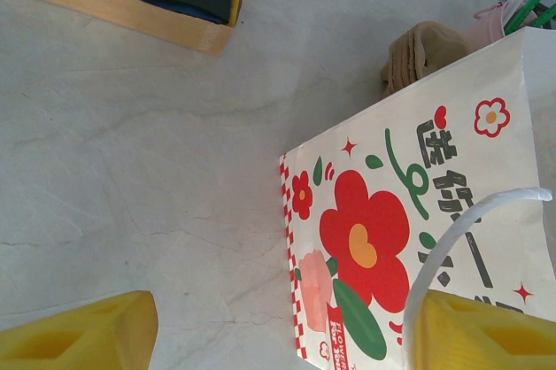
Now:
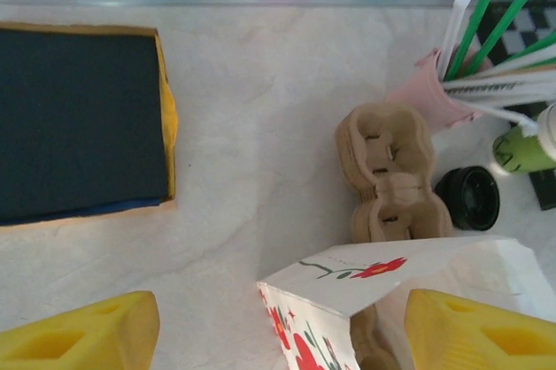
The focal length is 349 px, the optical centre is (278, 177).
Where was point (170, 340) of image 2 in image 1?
[177, 180]
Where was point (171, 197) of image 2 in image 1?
[231, 25]
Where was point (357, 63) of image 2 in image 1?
[413, 6]
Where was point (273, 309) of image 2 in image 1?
[299, 175]
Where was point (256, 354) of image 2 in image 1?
[259, 228]
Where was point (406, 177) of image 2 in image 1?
hidden
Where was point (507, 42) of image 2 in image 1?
hidden
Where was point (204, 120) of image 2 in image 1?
out of view
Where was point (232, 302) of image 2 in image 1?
[249, 168]
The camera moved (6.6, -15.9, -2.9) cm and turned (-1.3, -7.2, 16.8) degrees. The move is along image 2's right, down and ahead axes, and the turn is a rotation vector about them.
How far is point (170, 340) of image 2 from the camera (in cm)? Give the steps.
Match in image 1: (177, 180)
Lens distortion: small
Without the rotation = (177, 180) rotated by (1.3, 7.2, -16.8) degrees = (226, 194)
Shift in y = 194 - 340 = -146 px
Pixels from centre = 194 - 177 = 17 px
Depth = (focal length × move down - pixels from centre × move ahead) / shift = (349 × (-15.9) - 17 × (-2.9)) / (-146) = (-5549.1 - (-49.3)) / (-146) = -5499.8 / (-146) = 37.7 cm
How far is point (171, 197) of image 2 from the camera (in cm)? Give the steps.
Match in image 1: (231, 25)
Lens distortion: small
Without the rotation = (231, 25) rotated by (1.3, 7.2, -16.8) degrees = (232, 32)
Shift in y = 32 - 197 = -165 px
Pixels from centre = 32 - 177 = -145 px
Depth = (focal length × move down - pixels from centre × move ahead) / shift = (349 × (-15.9) - (-145) × (-2.9)) / (-165) = (-5549.1 - 420.5) / (-165) = -5969.6 / (-165) = 36.2 cm
